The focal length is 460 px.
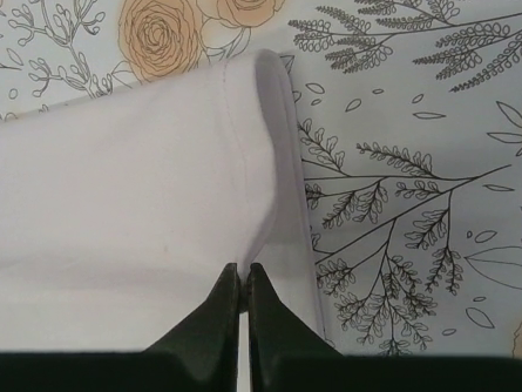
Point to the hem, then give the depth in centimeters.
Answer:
(273, 151), 16.4 centimeters

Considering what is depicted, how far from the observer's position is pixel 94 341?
24.3 centimetres

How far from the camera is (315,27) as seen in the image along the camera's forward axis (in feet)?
0.504

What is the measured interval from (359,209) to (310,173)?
2.2 cm

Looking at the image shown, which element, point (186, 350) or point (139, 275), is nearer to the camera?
point (186, 350)

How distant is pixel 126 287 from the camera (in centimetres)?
22.2

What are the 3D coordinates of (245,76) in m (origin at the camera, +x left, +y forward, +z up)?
(0.005, 0.159, 0.041)

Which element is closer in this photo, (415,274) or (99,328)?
(415,274)

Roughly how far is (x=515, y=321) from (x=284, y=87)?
10.9cm

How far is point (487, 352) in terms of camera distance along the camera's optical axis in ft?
0.507

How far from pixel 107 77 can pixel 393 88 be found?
4.56 inches

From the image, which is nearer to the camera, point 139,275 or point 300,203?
point 300,203

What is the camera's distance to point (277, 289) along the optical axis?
7.11 inches

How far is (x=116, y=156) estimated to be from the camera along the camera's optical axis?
0.201 metres

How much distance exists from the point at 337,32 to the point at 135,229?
0.396ft

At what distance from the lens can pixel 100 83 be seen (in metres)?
0.194

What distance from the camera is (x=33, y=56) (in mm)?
206

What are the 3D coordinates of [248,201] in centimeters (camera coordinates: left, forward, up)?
(0.5, 17.6, -0.2)
